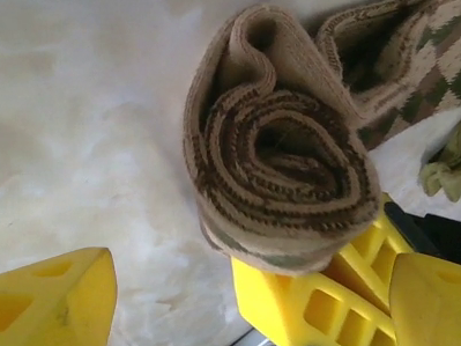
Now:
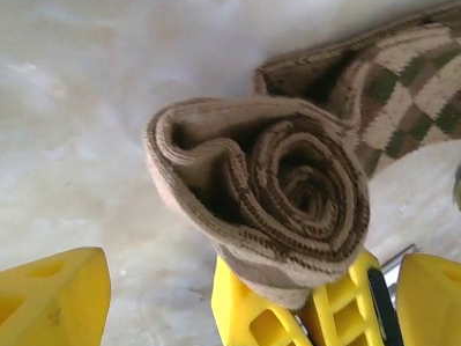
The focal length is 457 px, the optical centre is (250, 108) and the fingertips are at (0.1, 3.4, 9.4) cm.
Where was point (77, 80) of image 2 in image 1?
[13, 115]
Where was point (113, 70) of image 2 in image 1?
[56, 99]
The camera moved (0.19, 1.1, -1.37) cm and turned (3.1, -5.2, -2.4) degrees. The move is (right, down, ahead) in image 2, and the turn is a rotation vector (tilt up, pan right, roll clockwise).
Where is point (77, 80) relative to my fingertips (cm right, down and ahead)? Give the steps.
In image 1: (13, 115)
Lens distortion: small
Corrected for the turn = (13, 115) rotated by (-3.1, 5.2, 2.4) degrees = (62, 130)
Parallax in y = 130 − 80 = 50 px
Pixels from centre = 130 − 108 = 22 px
Depth = (focal length × move down − pixels from centre × move ahead) ÷ parallax = (457 × 1.1 − 22 × (-1.37)) ÷ 50 = (502.7 − (-30.14)) ÷ 50 = 532.84 ÷ 50 = 10.7 cm
Right of the camera = (x − centre x) × depth ÷ focal length = (77 − 250) × 10.7 ÷ 457 = -4.1 cm
Down from the camera = (y − centre y) × depth ÷ focal length = (80 − 108) × 10.7 ÷ 457 = -0.7 cm
From the fingertips = (right, down, depth) − fingertips = (-4.1, -0.7, 10.7) − (0.1, 3.4, 9.4) = (-4.2, -4.1, 1.3) cm
Between the fingers? no
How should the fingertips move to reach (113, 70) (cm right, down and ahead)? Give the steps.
In image 1: (56, 99)
Lens distortion: small
Corrected for the turn = (56, 99) rotated by (-3.1, 5.2, 2.4) degrees = (103, 117)
Parallax in y = 117 − 70 = 47 px
Pixels from centre = 117 − 108 = 9 px
Depth = (focal length × move down − pixels from centre × move ahead) ÷ parallax = (457 × 1.1 − 9 × (-1.37)) ÷ 47 = (502.7 − (-12.33)) ÷ 47 = 515.03 ÷ 47 = 11.0 cm
Right of the camera = (x − centre x) × depth ÷ focal length = (113 − 250) × 11.0 ÷ 457 = -3.3 cm
Down from the camera = (y − centre y) × depth ÷ focal length = (70 − 108) × 11.0 ÷ 457 = -0.9 cm
From the fingertips = (right, down, depth) − fingertips = (-3.3, -0.9, 11.0) − (0.1, 3.4, 9.4) = (-3.4, -4.3, 1.6) cm
Between the fingers? no
